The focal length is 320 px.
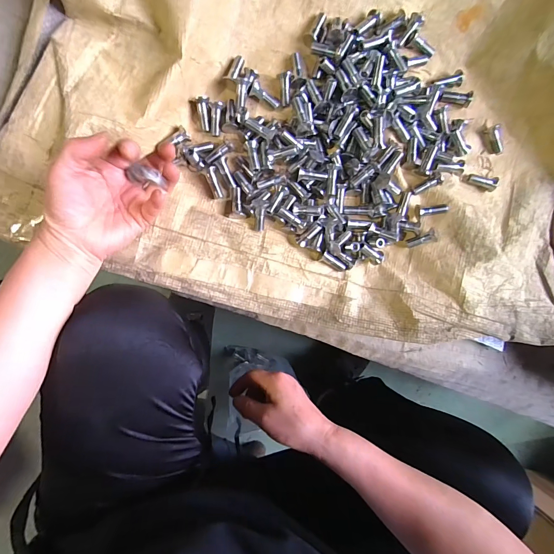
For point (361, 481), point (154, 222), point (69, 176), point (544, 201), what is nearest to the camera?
point (69, 176)

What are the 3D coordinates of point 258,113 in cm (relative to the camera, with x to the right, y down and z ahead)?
(-2.2, -19.6, 38.2)

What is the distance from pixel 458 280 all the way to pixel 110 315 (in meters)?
0.373

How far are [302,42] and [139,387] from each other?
420mm

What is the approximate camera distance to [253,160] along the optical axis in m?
0.365

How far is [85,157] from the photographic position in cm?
26.1

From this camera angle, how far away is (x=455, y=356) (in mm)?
434

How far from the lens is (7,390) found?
0.810 ft

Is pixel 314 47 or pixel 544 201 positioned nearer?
pixel 314 47

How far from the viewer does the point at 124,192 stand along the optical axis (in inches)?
12.09

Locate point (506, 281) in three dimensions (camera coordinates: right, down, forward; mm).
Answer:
(279, 6, 388)

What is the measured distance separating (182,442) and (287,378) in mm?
141

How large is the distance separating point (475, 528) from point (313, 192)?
14.37 inches

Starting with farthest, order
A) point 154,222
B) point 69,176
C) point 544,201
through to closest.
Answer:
point 544,201
point 154,222
point 69,176

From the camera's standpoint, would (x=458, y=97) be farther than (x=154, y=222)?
Yes

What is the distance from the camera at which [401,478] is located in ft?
0.994

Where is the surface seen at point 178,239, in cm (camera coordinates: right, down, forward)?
(-10.9, -4.1, 35.3)

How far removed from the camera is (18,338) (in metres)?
0.252

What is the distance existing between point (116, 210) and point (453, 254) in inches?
14.97

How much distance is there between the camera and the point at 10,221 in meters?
0.321

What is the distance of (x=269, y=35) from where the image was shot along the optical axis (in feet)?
1.230

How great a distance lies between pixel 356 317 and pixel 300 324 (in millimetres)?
75

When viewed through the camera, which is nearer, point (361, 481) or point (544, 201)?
point (361, 481)
